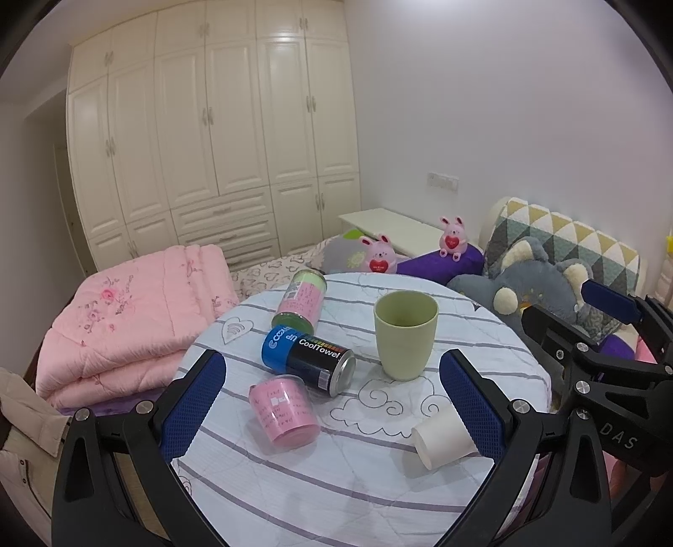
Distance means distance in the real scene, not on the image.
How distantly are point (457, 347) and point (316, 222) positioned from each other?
1.910 metres

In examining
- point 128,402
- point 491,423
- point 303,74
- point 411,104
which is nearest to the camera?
point 491,423

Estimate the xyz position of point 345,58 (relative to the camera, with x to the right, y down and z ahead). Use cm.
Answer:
(11.9, -182.0, 158.9)

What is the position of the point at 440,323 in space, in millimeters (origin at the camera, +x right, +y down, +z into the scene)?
(181, 78, 401)

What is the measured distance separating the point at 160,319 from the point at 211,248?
77.5 cm

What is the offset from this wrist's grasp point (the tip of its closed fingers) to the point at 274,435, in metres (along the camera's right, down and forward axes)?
(-0.055, 0.121, 0.086)

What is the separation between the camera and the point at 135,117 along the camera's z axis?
1163mm

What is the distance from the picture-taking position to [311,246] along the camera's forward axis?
221.4 cm

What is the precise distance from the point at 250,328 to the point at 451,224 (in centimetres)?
80.6

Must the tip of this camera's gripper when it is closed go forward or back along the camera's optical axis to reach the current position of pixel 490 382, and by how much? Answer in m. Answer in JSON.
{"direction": "back", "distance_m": 0.053}

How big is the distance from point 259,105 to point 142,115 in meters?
0.884

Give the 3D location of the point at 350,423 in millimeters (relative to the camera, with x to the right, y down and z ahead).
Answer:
(22, 168, 265)

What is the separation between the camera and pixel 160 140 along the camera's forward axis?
1.337 metres

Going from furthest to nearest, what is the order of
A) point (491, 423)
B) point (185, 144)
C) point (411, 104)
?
point (185, 144) > point (411, 104) > point (491, 423)

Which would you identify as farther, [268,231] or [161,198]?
[268,231]

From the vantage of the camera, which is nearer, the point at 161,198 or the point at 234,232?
the point at 161,198

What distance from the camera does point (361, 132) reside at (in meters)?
1.878

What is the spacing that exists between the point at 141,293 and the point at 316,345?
0.965 metres

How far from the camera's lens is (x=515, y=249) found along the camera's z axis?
749mm

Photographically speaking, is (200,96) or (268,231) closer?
(200,96)

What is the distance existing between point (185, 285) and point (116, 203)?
1192 mm

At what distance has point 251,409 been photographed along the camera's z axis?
11.21 inches

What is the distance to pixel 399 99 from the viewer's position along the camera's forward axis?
53.71 inches

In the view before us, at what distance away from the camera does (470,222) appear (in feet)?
4.056

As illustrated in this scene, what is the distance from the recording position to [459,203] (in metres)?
1.271

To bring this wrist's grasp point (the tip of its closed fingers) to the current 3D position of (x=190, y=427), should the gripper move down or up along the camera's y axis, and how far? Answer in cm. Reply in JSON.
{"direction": "down", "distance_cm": 1.9}

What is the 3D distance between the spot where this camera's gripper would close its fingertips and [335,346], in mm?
182
